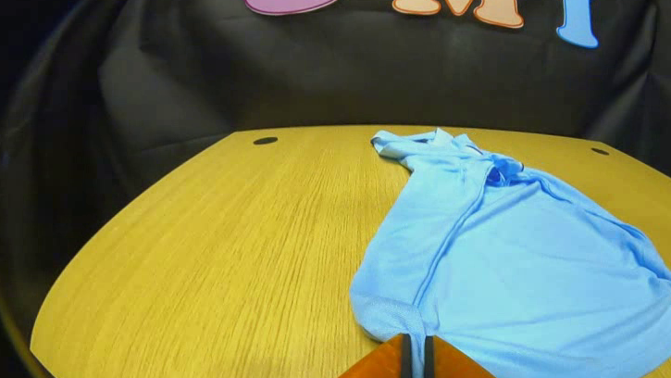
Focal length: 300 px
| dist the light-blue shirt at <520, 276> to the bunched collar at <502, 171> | 19.7 centimetres. |
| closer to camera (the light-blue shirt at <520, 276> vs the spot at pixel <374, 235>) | The light-blue shirt at <520, 276>. |
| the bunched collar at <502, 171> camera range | 33.2 centimetres. |
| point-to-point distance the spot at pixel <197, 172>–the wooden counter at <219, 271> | 30.7 centimetres. |
